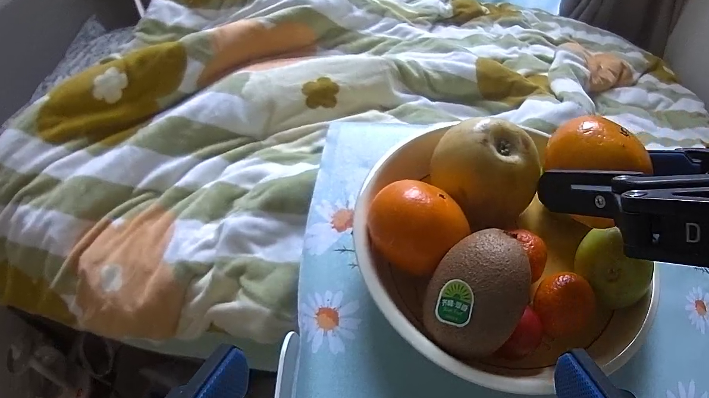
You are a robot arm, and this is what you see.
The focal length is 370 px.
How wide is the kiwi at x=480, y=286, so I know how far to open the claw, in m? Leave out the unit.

0.046

